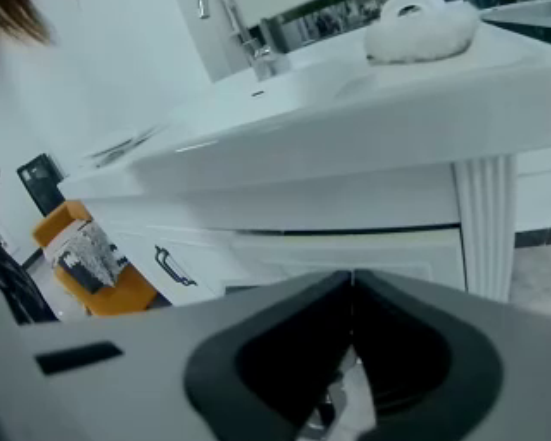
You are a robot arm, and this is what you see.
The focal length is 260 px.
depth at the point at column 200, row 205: 35.8 cm
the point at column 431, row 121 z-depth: 10.8 cm
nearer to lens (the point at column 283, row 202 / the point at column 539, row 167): The point at column 283, row 202
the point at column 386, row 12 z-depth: 26.1 cm
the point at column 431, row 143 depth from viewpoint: 11.7 cm
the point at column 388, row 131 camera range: 12.5 cm
